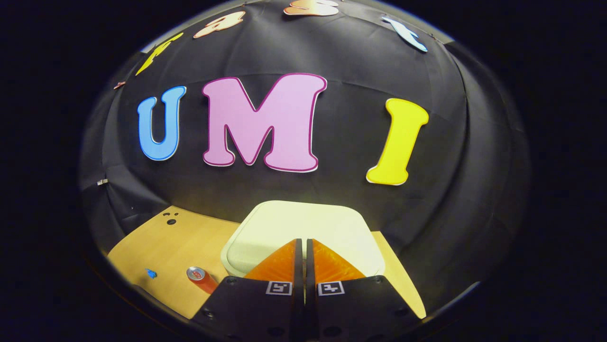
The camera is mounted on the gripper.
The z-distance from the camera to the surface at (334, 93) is 32.6 cm.
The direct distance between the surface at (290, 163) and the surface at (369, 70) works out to 37.5 cm.
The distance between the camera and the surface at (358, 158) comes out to 40.5 cm.
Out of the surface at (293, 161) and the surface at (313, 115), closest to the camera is the surface at (313, 115).
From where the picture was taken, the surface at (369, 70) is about 28.5 cm away.
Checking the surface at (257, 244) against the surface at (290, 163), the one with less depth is the surface at (257, 244).
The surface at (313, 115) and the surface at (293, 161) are 14.8 cm apart.
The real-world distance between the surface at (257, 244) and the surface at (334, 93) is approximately 39.5 cm.
